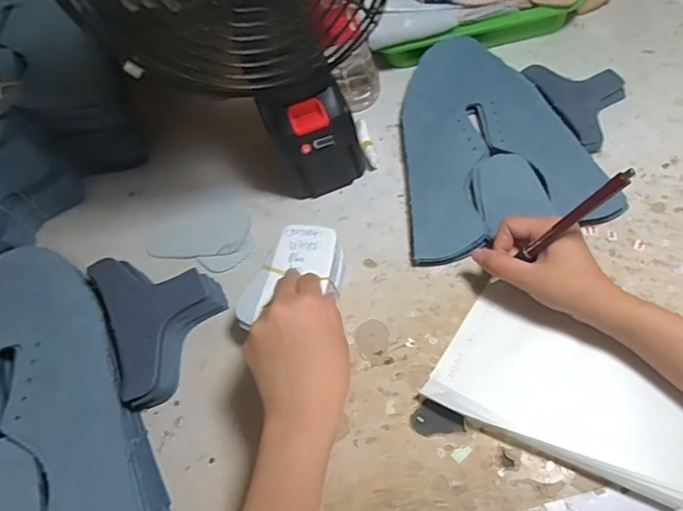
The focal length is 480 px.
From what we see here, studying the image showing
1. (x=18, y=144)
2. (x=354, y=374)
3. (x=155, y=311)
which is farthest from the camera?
(x=18, y=144)

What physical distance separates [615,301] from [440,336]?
14.4 cm

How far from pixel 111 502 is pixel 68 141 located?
0.349m

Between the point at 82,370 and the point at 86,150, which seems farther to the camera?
the point at 86,150

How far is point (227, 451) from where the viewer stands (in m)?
0.398

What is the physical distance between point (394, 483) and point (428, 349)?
0.363 ft

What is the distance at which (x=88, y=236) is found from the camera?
21.49 inches

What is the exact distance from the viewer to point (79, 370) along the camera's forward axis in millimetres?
429

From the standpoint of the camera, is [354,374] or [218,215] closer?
[354,374]

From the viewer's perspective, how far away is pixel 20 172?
0.528m

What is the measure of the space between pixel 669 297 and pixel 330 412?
301mm

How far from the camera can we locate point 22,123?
50.6 centimetres

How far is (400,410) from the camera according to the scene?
1.241 feet

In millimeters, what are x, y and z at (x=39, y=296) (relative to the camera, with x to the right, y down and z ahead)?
(-258, 40, 476)

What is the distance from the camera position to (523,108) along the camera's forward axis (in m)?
0.494

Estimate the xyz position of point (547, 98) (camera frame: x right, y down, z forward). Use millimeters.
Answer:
(219, -165, 497)

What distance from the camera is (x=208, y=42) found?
338mm

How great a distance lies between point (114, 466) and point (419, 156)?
0.373 meters

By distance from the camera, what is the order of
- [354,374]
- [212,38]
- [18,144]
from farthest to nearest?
1. [18,144]
2. [354,374]
3. [212,38]

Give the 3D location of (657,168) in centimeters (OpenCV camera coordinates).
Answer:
(31.1, -8.7, 43.9)

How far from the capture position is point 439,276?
17.11 inches

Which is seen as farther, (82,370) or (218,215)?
(218,215)

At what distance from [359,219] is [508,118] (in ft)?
0.608
